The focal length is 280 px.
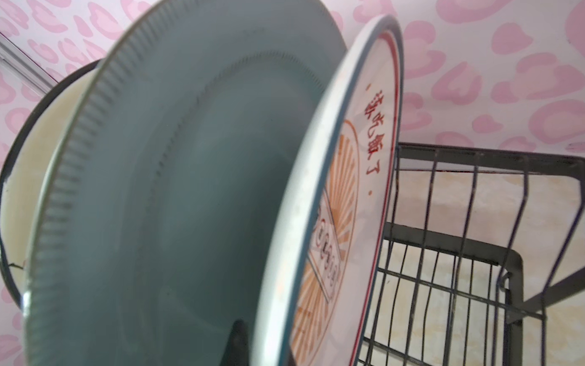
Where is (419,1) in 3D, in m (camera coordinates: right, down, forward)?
(0.129, -0.178, 0.312)

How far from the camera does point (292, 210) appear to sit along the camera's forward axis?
0.07m

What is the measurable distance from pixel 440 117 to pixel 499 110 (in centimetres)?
6.4

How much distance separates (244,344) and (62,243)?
5.3 centimetres

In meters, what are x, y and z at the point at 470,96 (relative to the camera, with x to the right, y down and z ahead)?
(0.223, -0.104, 0.393)

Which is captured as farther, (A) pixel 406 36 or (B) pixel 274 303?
(A) pixel 406 36

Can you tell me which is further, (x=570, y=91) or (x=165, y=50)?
(x=570, y=91)

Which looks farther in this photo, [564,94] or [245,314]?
[564,94]

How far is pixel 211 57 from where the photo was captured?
0.288 feet

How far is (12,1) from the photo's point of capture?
0.42 metres

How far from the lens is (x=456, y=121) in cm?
43.1

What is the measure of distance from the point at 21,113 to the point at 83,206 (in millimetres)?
759

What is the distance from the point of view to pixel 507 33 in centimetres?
32.2

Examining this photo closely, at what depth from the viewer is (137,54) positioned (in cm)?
6.5

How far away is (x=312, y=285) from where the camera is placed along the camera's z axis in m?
0.14

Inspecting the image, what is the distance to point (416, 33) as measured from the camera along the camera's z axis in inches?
13.38

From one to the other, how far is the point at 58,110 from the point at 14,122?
643 mm

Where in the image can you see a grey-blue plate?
[181, 184]
